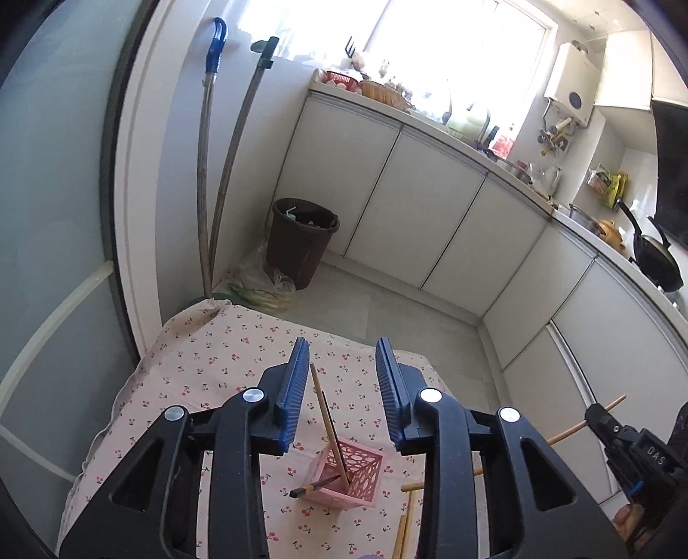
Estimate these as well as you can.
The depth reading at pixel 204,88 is 12.5 inches.
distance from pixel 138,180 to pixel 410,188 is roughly 38.5 inches
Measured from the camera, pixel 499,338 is 42.4 inches away.
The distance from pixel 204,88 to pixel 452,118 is 53.3 inches.
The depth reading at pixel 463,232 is 42.1 inches.
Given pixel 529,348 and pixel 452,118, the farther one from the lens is pixel 452,118.
